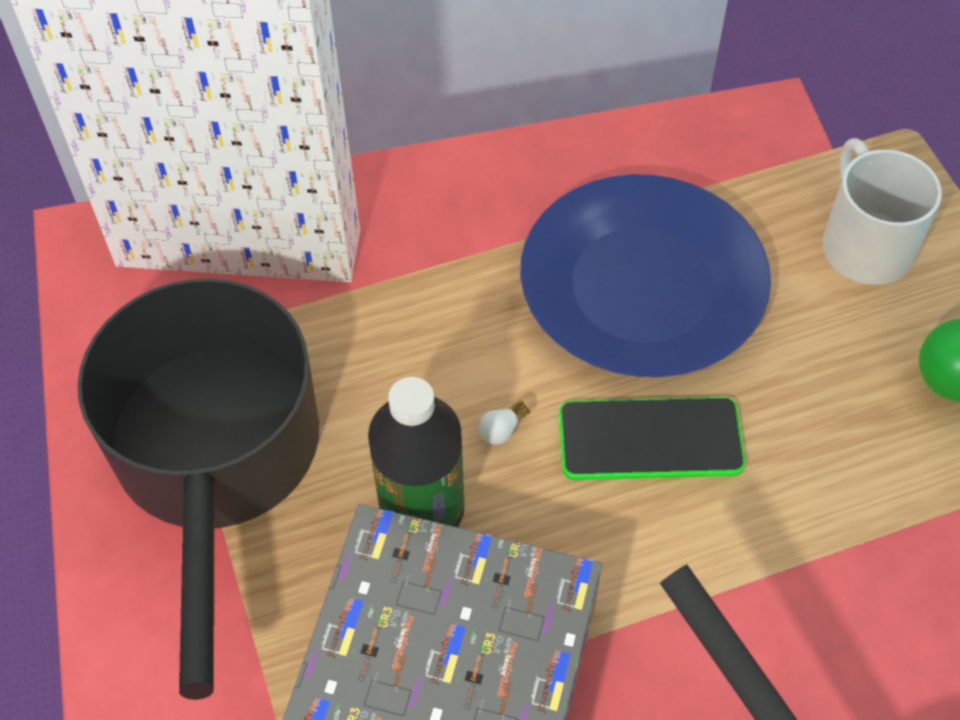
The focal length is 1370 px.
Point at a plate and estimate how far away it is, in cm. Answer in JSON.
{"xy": [645, 275], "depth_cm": 116.3}
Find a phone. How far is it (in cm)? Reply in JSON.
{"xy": [651, 438], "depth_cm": 107.4}
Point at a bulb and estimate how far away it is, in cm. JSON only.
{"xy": [502, 423], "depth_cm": 106.2}
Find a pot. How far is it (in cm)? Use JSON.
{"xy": [205, 410], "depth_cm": 109.6}
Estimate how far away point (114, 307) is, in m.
1.156
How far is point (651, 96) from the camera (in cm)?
158.5
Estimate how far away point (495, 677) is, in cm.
90.2
